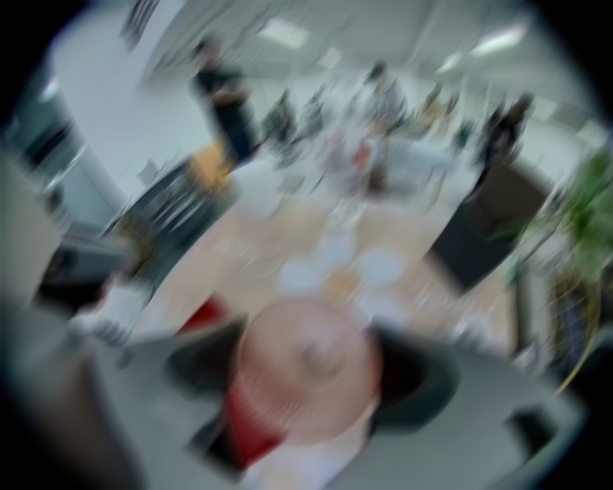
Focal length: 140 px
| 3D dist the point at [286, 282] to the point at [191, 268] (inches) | 8.5 |
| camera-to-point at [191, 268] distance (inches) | 9.8 |
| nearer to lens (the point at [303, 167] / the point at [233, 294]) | point at [233, 294] |
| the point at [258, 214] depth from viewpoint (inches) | 12.2 |
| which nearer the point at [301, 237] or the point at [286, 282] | point at [286, 282] |
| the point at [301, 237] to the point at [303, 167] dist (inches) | 112.8 |
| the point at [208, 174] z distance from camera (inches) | 86.7 |
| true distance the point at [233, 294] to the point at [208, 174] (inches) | 118.9 |
